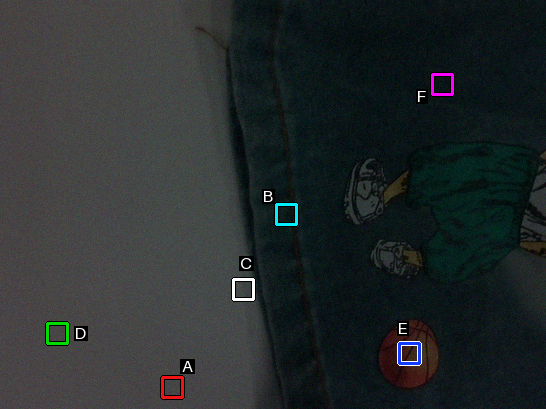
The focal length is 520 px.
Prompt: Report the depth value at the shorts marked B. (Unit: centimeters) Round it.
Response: About 18cm.

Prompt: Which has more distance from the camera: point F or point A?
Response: Point F lies farther out.

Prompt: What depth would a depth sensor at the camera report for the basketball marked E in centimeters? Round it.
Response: Close to 20cm.

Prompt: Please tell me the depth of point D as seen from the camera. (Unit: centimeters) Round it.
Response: 16cm, roughly.

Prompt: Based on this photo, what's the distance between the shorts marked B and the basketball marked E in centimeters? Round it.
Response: My estimate is 8cm.

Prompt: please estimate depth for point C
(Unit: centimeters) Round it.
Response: I'd say 19cm.

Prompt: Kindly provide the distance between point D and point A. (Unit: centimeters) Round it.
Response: It's about 4cm.

